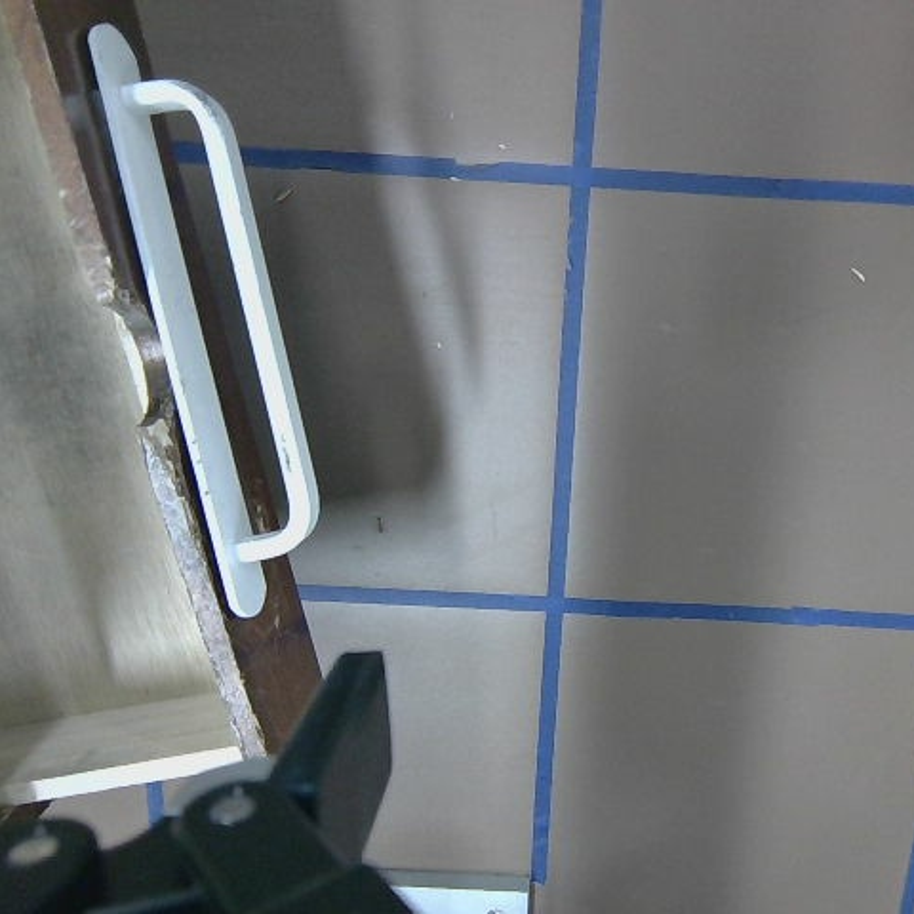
Figure out the distance from the fingertips to the handle @ 271,353. A rough figure will do. Answer in a sentence. From the fingertips, the distance to the handle @ 271,353 comes to 20 cm.
